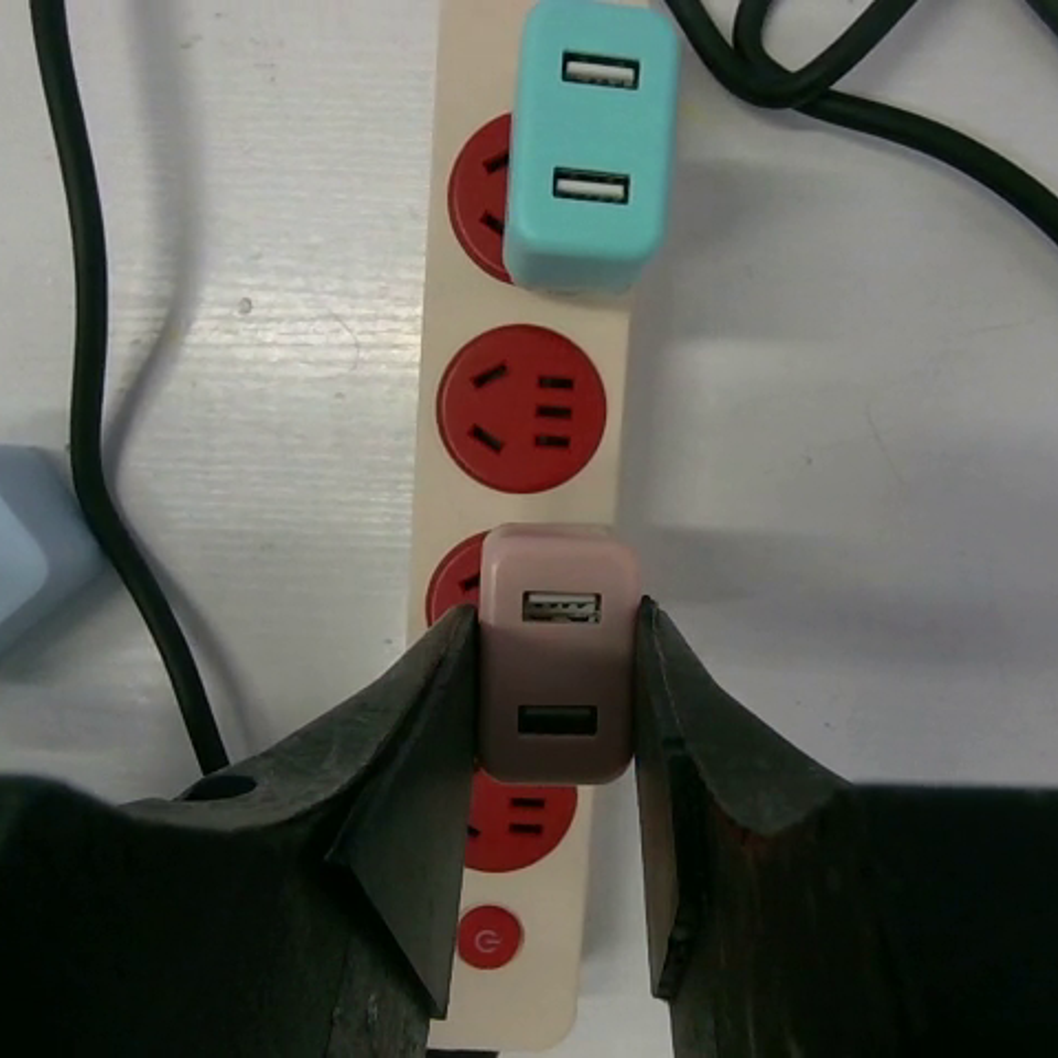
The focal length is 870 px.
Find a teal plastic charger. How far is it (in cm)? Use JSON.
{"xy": [589, 144], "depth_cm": 13.9}
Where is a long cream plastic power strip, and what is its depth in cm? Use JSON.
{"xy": [527, 320], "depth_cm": 18.9}
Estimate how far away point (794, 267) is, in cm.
21.1
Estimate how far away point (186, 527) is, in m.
0.232
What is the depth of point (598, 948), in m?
0.236
